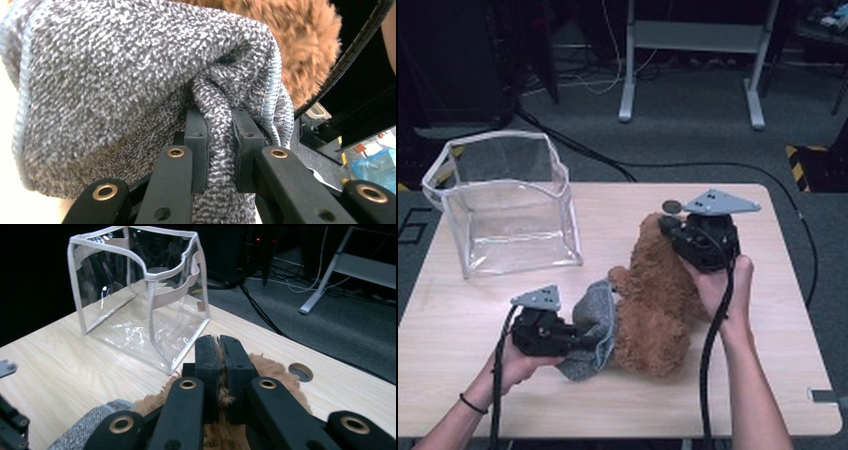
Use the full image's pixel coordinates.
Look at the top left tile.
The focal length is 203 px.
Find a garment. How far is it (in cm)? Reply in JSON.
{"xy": [140, 84], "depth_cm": 10.3}
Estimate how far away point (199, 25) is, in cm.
8.8
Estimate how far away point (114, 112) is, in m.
0.107
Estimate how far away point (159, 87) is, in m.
0.095
